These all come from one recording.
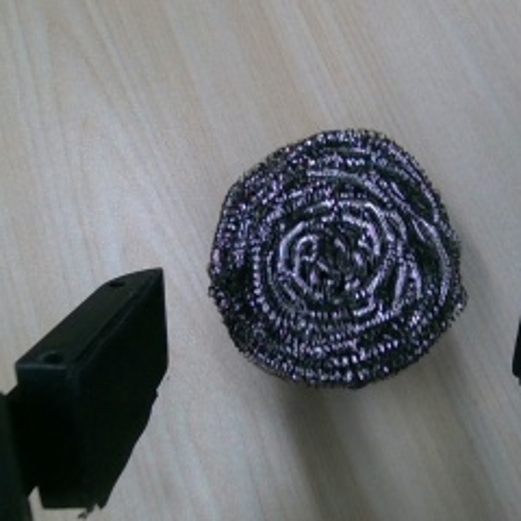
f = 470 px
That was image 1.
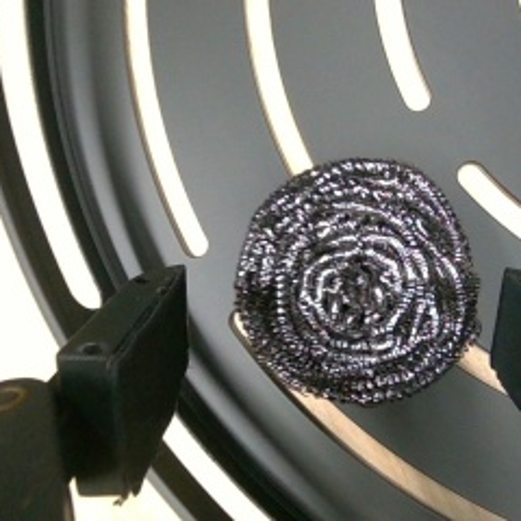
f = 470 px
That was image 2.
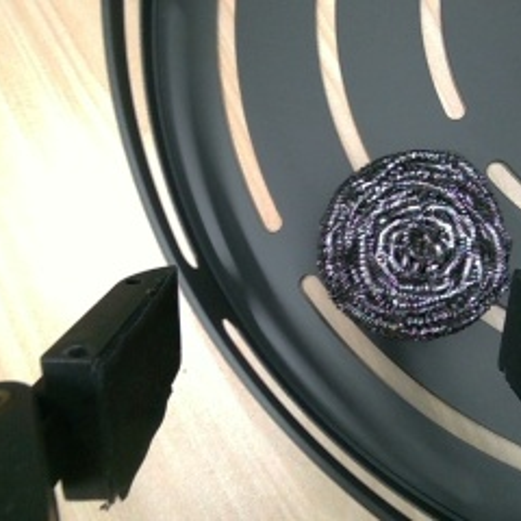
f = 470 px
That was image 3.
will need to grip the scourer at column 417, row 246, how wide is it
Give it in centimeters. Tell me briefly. Somewhere near 5.5 centimetres.
